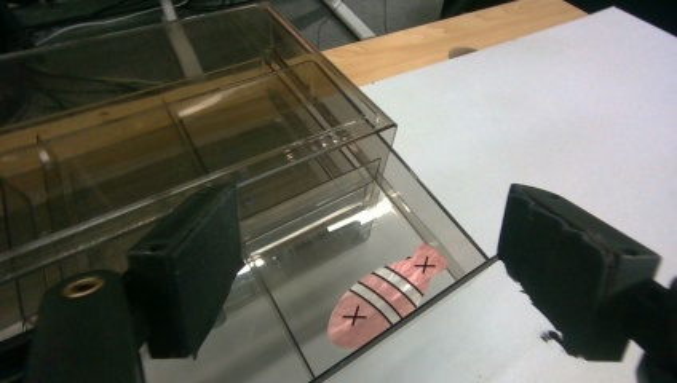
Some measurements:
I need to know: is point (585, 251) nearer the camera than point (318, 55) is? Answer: Yes
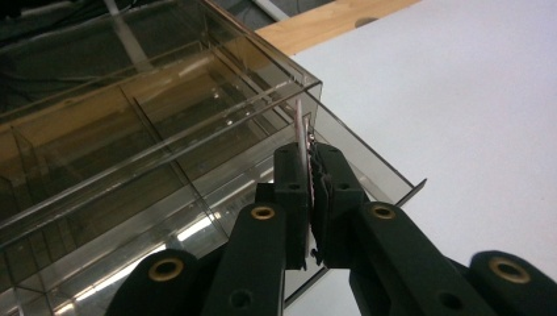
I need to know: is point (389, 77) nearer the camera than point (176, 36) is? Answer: No
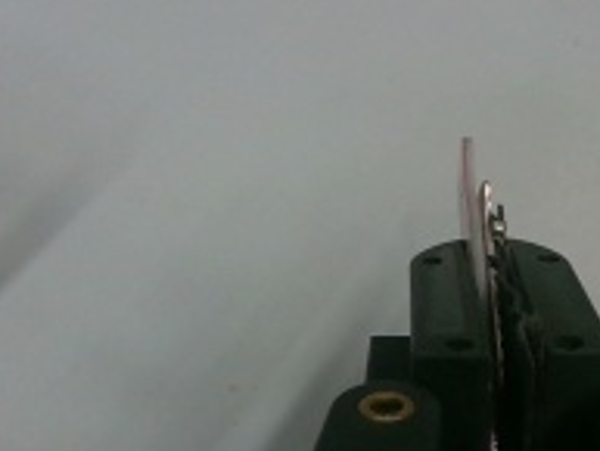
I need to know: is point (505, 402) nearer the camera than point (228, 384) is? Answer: Yes
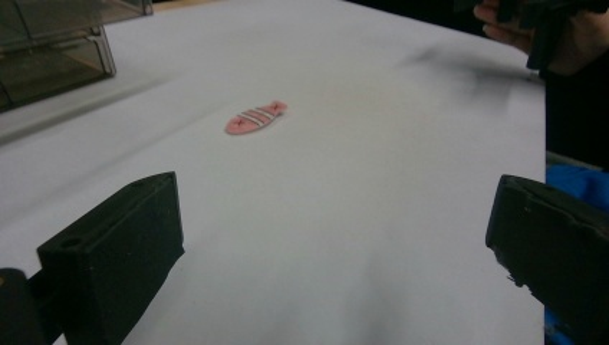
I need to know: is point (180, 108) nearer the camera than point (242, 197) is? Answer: No
